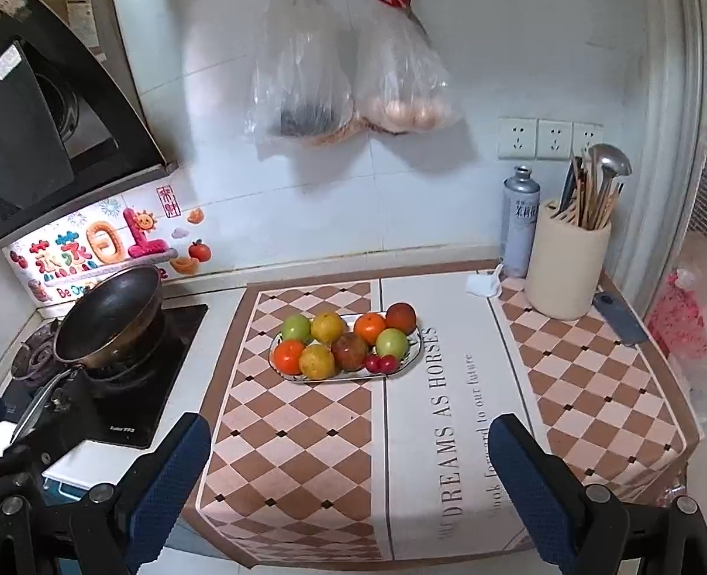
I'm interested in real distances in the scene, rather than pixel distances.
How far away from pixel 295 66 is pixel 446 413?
0.588 m

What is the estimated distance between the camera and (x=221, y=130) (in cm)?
64.6

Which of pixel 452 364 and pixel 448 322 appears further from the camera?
pixel 448 322

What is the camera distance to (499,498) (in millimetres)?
392

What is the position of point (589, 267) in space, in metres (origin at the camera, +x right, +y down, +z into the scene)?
(0.423, -0.045, 0.550)

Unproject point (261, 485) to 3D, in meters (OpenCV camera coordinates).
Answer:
(-0.134, 0.287, 0.457)

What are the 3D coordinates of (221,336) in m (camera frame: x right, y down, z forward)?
(-0.286, 0.103, 0.740)

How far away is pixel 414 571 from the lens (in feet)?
2.843

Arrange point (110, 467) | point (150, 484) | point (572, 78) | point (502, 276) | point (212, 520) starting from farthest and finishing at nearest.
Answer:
point (502, 276) → point (572, 78) → point (110, 467) → point (212, 520) → point (150, 484)

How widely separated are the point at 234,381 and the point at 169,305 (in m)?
0.380

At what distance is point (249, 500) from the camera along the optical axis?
440 millimetres

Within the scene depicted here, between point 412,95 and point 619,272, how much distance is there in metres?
0.632

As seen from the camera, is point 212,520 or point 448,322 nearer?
point 212,520

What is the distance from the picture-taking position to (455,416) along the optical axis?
0.510 meters

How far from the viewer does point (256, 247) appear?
32.43 inches

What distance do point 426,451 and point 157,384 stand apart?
0.538 metres

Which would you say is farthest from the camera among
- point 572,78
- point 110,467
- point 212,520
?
point 572,78

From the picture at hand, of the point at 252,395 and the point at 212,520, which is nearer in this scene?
the point at 212,520

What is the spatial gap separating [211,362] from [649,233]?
983 mm

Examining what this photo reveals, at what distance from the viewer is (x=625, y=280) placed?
687 millimetres

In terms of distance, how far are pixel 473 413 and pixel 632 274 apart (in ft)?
1.808

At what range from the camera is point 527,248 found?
2.321 ft

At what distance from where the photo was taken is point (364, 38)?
505 mm
